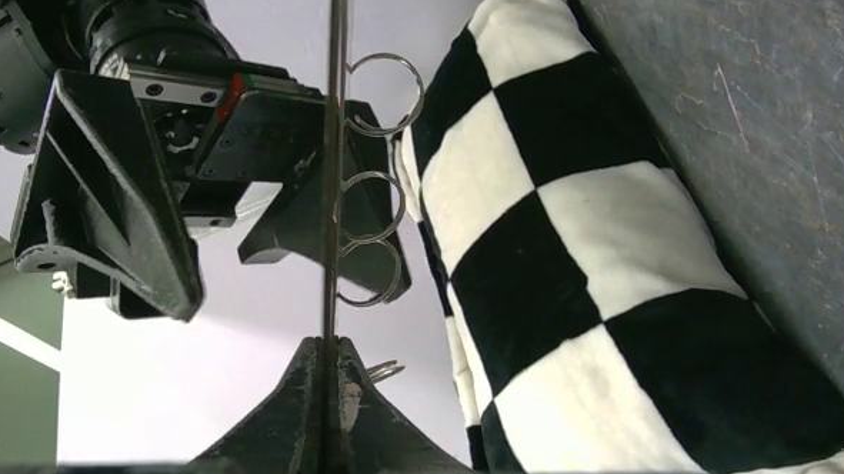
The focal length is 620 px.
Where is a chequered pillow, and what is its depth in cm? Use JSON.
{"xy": [627, 374], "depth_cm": 50.8}
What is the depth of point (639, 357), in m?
0.502
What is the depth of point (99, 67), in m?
0.246
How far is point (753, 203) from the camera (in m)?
0.479
